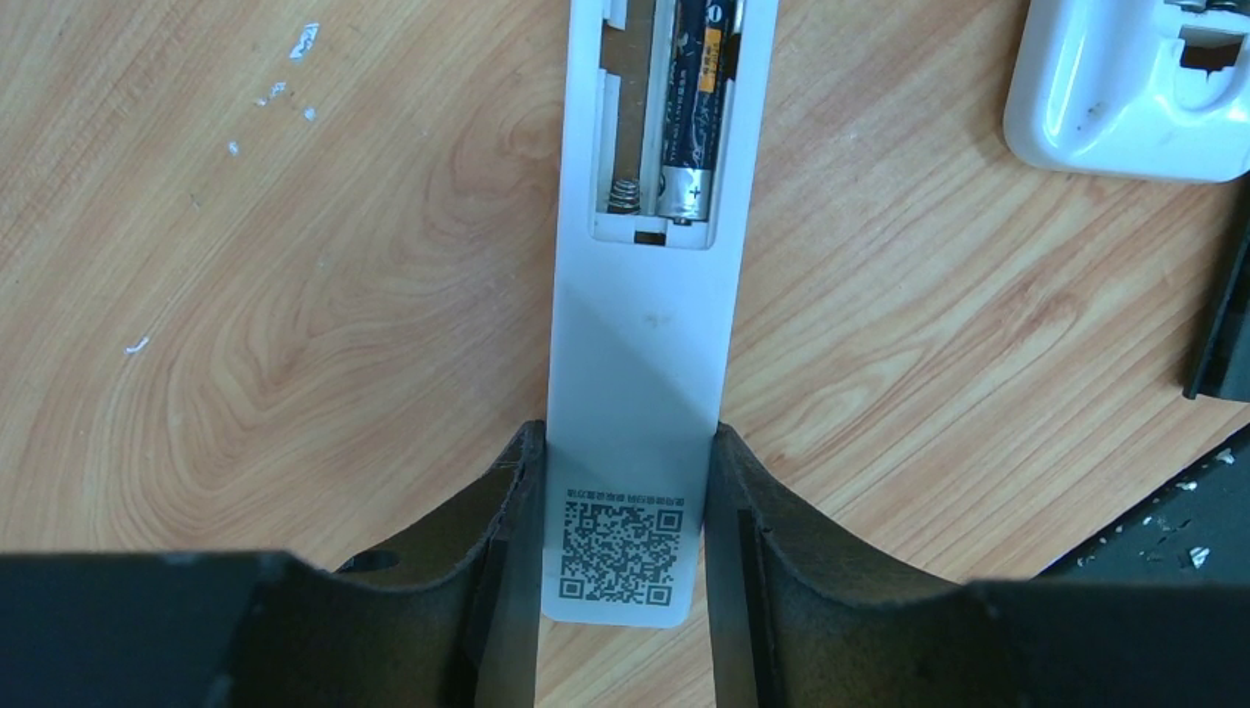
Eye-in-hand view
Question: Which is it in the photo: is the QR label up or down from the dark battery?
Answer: Down

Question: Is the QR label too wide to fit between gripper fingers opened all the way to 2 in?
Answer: No

